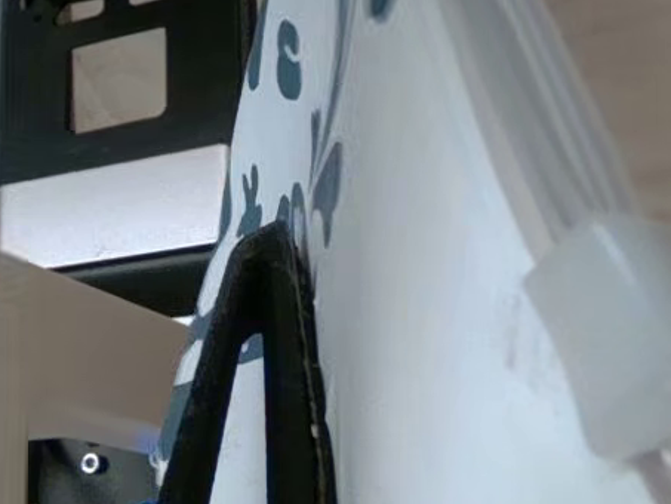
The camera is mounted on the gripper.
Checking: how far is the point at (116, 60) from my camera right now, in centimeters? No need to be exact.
approximately 53 cm
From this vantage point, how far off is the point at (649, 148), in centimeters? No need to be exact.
approximately 25 cm
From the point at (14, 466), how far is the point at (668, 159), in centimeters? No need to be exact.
approximately 19 cm
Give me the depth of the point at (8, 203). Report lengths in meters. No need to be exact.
approximately 0.50 m
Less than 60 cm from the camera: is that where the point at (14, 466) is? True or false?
true
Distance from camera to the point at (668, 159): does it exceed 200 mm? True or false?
true
